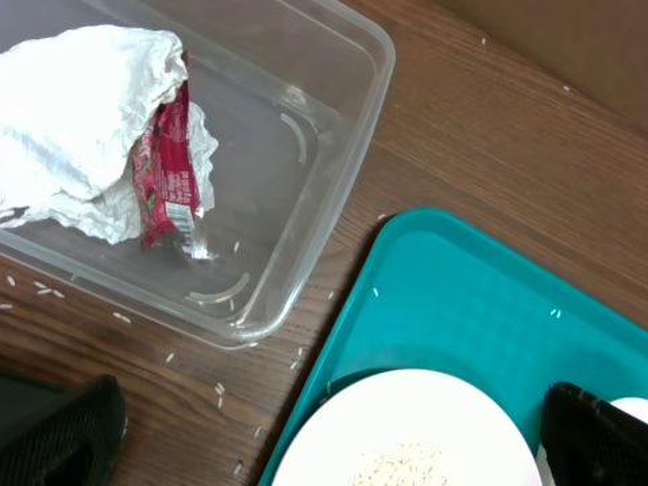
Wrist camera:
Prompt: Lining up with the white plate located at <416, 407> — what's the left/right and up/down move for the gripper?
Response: right by 54 millimetres, down by 152 millimetres

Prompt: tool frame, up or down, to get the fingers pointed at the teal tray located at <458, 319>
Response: down

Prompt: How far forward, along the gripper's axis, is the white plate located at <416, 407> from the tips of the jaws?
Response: 142 millimetres

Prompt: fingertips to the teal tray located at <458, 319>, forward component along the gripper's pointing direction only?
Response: 198 millimetres

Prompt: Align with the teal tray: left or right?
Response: right

